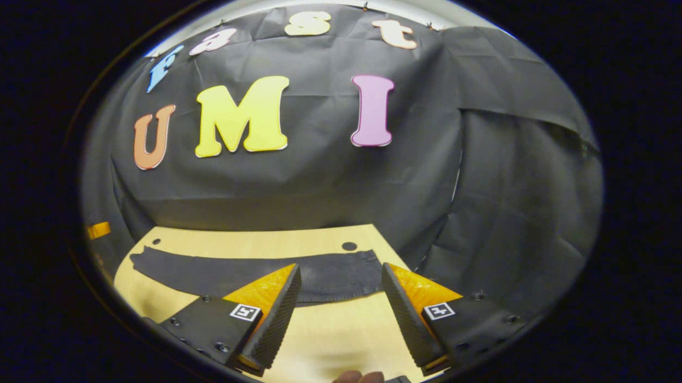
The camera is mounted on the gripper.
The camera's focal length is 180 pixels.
Estimate how far from the lens the spot at (197, 195) is.
48.6 cm
Let me know the depth of the spot at (401, 188).
67.6 cm
Tell me: the spot at (272, 128) or the spot at (396, 128), which is nearer the camera?
the spot at (272, 128)
What's the camera's distance to the spot at (296, 75)?
44.3 cm
Is the spot at (242, 304) at less than 4.5 cm from the camera?
nope
